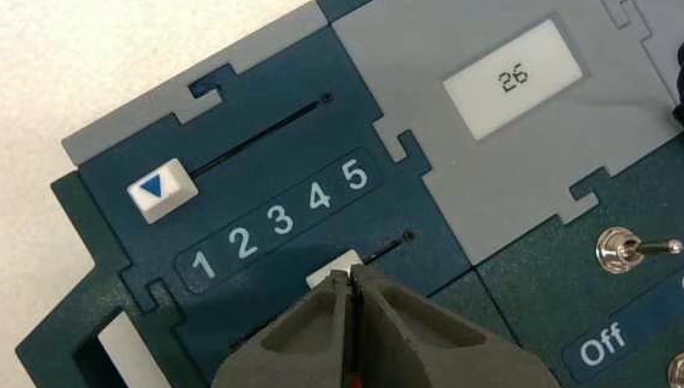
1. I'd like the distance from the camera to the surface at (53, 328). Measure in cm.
16.7 cm from the camera.
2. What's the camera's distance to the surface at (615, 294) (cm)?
About 19.6 cm from the camera.
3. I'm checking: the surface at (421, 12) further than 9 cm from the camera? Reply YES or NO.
YES
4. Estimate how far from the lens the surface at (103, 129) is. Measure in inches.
About 6.8 in.
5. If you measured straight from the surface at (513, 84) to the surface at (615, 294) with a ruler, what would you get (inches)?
They're about 3.3 in apart.
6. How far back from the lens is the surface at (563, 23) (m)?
It's roughly 0.199 m from the lens.
